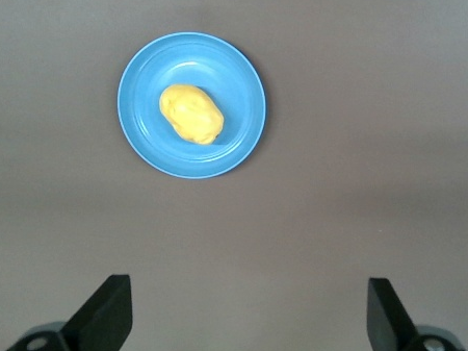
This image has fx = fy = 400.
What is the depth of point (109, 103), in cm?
56.1
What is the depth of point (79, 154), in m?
0.576
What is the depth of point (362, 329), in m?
0.634
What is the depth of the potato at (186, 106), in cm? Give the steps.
True size ≈ 9.1 cm
Edge pixels: (169, 85), (214, 140)
Apparent size = √((214 - 169)² + (140 - 85)²) = 71 px
Distance from the camera = focal length · true size / apparent size = 400 · 9.1 / 71 = 51.3 cm
